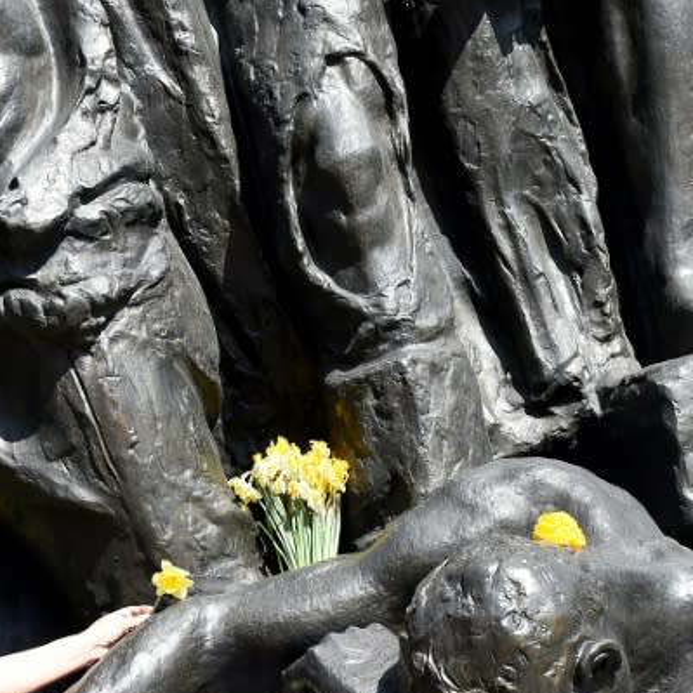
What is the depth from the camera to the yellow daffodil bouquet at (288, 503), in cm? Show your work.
Edge pixels: (283, 436), (283, 571)
Physical size across the line of sight: about 31.1 cm
Size in the image = 571 - 436 = 135 px
Focal length: about 5870 px
Depth = focal length * physical size / size in the image = 5870 * 31.1 / 135 = 1352.3 cm
